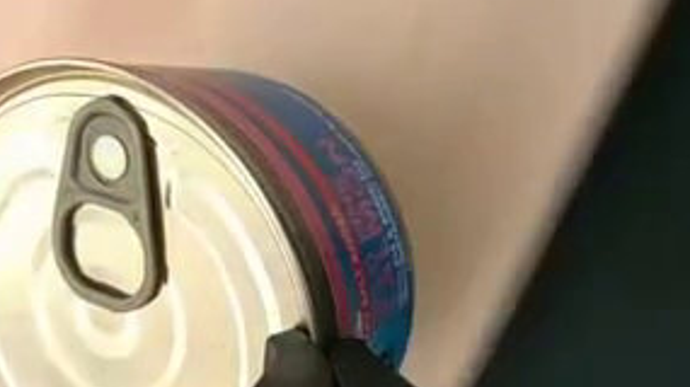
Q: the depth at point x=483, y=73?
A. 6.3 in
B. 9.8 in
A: A. 6.3 in
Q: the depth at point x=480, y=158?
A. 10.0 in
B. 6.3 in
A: B. 6.3 in
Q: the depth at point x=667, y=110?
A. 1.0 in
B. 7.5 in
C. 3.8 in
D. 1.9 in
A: B. 7.5 in
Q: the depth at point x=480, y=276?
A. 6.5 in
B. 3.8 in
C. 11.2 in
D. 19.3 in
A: A. 6.5 in
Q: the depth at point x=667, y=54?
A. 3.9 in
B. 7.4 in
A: B. 7.4 in
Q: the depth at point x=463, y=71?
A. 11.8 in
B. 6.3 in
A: B. 6.3 in
